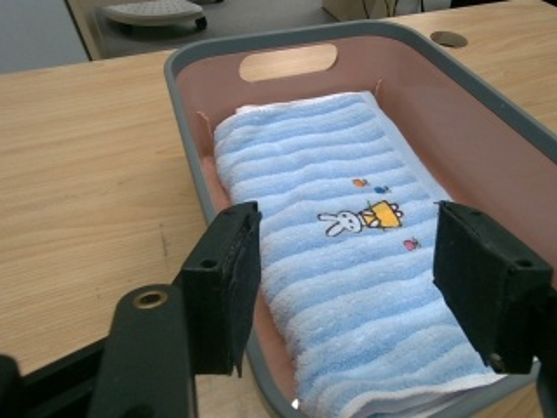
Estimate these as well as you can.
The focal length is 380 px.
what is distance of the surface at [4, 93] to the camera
0.393 metres
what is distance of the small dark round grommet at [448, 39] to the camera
0.481 metres
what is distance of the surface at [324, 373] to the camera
0.179 metres
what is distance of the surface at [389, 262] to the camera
0.227 metres
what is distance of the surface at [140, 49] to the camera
1.670 metres
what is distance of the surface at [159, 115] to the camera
0.363 metres
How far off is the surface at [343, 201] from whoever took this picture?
0.259 metres
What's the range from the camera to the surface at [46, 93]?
0.393 metres
